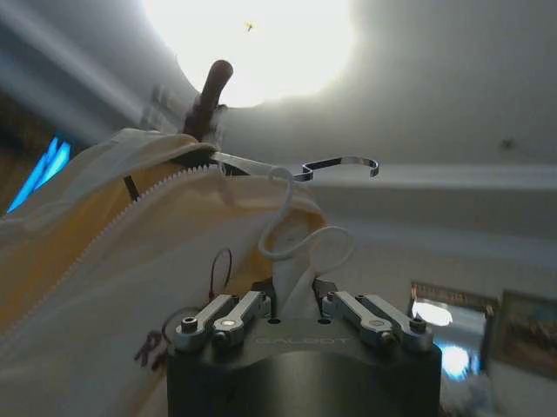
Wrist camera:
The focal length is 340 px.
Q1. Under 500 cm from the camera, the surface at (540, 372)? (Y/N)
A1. Y

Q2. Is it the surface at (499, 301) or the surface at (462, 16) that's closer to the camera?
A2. surface at (462, 16)

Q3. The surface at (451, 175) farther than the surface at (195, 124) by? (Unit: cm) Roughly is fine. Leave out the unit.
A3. 152

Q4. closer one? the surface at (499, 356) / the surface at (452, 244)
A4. surface at (499, 356)

